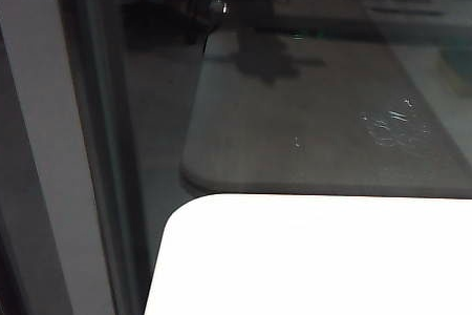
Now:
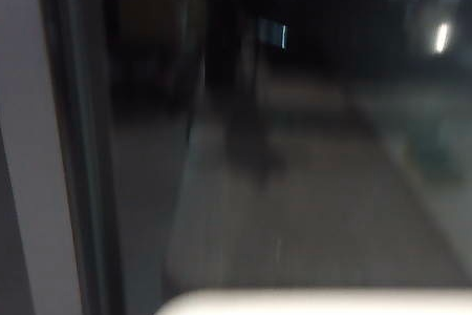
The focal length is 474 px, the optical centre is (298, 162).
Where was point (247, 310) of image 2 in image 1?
[270, 213]
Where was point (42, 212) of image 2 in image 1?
[43, 87]
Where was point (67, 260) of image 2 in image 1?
[75, 145]
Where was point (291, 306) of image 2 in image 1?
[316, 210]
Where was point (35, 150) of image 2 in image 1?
[30, 11]
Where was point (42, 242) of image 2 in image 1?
[46, 122]
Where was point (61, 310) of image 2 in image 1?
[72, 200]
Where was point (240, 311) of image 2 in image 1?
[263, 213]
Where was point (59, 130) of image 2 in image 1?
out of view
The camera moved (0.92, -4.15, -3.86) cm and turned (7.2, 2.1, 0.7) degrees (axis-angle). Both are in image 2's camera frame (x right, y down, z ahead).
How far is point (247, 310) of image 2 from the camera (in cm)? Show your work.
In image 1: (270, 213)
Lens distortion: small
With the camera's turn undone = (270, 213) rotated by (-7.2, -2.1, -0.7) degrees = (253, 275)
Parallax in y = 275 − 310 = -35 px
Pixels from centre = 275 − 162 = 113 px
Depth = (focal length × move down − pixels from centre × move ahead) ÷ parallax = (474 × (-4.15) − 113 × (-3.86)) ÷ (-35) = (-1967.1 − (-436.18)) ÷ (-35) = -1530.92 ÷ (-35) = 43.7 cm
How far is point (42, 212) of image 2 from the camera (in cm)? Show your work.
In image 1: (43, 87)
Lens distortion: small
With the camera's turn undone = (43, 87) rotated by (-7.2, -2.1, -0.7) degrees = (23, 150)
Parallax in y = 150 − 212 = -62 px
Pixels from centre = 150 − 162 = -12 px
Depth = (focal length × move down − pixels from centre × move ahead) ÷ parallax = (474 × (-4.15) − (-12) × (-3.86)) ÷ (-62) = (-1967.1 − 46.32) ÷ (-62) = -2013.42 ÷ (-62) = 32.5 cm
